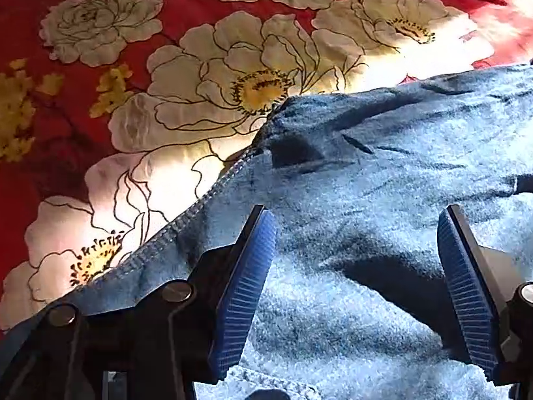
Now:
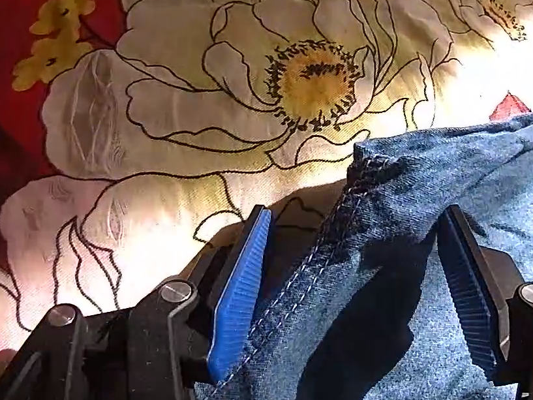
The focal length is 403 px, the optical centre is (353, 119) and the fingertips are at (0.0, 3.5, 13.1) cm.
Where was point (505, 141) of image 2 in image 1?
[375, 92]
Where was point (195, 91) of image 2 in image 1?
[191, 103]
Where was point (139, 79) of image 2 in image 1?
[161, 103]
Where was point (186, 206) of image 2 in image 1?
[187, 157]
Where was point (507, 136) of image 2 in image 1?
[379, 90]
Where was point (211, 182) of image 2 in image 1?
[201, 144]
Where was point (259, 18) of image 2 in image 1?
[227, 64]
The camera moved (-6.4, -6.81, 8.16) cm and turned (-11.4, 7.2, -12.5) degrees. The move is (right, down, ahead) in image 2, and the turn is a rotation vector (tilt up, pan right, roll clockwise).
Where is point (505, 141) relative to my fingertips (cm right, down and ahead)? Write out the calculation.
In image 1: (375, 92)
Lens distortion: small
Corrected for the turn = (375, 92) rotated by (11.4, -7.2, 12.5) degrees = (339, 10)
Disparity in x = 339 - 505 = -166 px
Pixels from centre = 339 - 353 = -14 px
Depth = (focal length * move right - pixels from centre * move ahead) / disparity = (403 * (-6.4) - (-14) * 8.16) / (-166) = (-2579.2 - (-114.24)) / (-166) = -2464.96 / (-166) = 14.8 cm
Right of the camera: about 6.0 cm
Down from the camera: about 0.9 cm
From the fingertips = (right, down, depth) - fingertips = (6.0, 0.9, 14.8) - (0.0, 3.5, 13.1) = (6.0, -2.6, 1.7) cm
Between the fingers? no
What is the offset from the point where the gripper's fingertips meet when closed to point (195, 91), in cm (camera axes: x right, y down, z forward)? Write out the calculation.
In image 1: (191, 103)
Lens distortion: small
Corrected for the turn = (191, 103) rotated by (11.4, -7.2, 12.5) degrees = (139, -27)
Disparity in y = -27 - 91 = -118 px
Pixels from centre = -27 - 119 = -146 px
Depth = (focal length * move down - pixels from centre * move ahead) / disparity = (403 * (-6.81) - (-146) * 8.16) / (-118) = (-2744.43 - (-1191.36)) / (-118) = -1553.07 / (-118) = 13.2 cm
Right of the camera: about -5.4 cm
Down from the camera: about -1.0 cm
From the fingertips = (right, down, depth) - fingertips = (-5.4, -1.0, 13.2) - (0.0, 3.5, 13.1) = (-5.4, -4.5, 0.1) cm
Between the fingers? no
